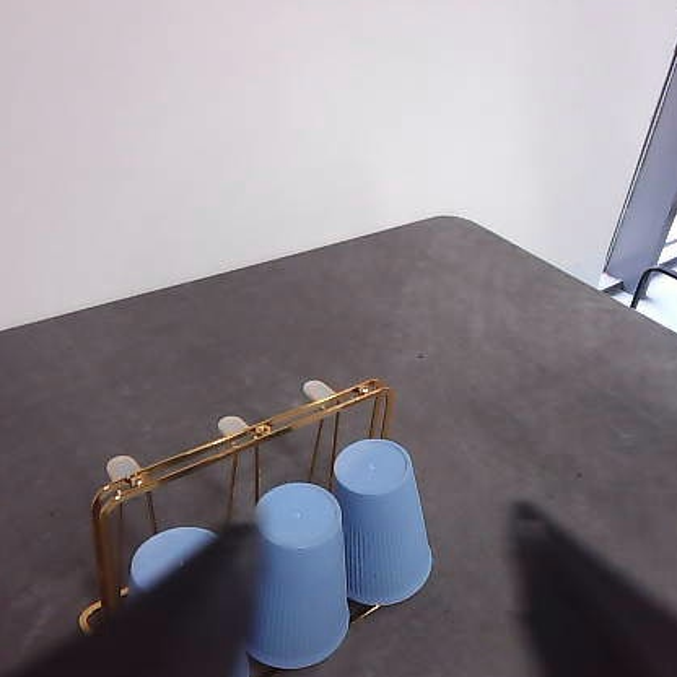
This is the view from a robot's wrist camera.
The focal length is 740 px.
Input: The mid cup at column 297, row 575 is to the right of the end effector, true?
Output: No
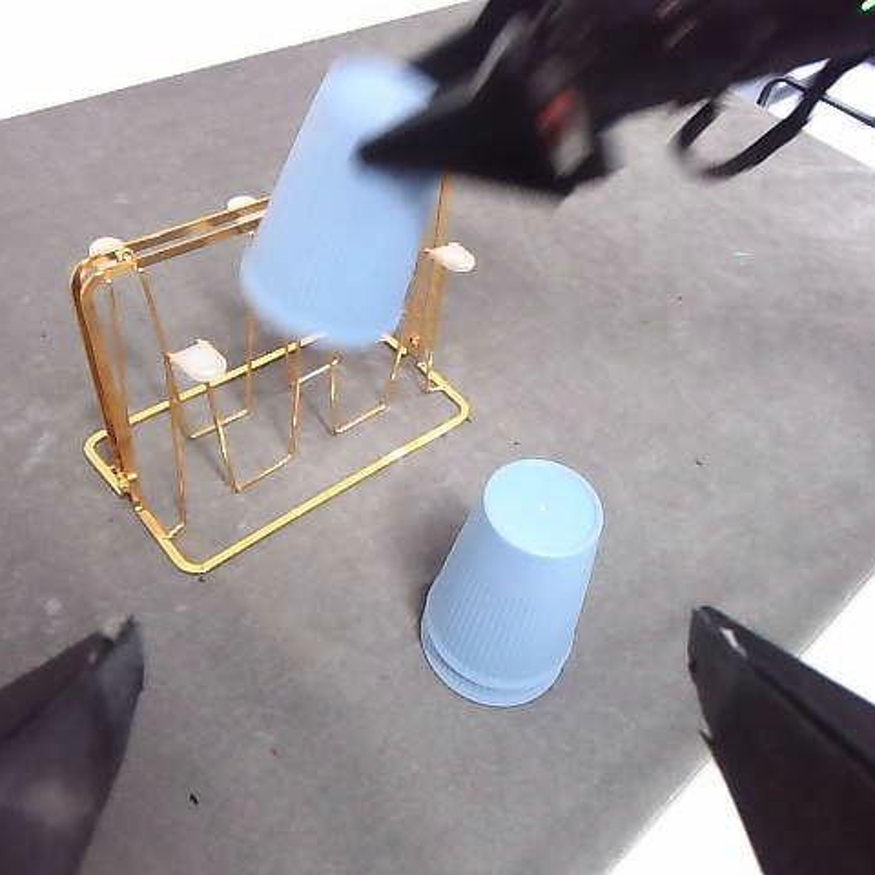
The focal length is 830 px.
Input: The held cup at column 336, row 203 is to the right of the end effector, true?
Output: No
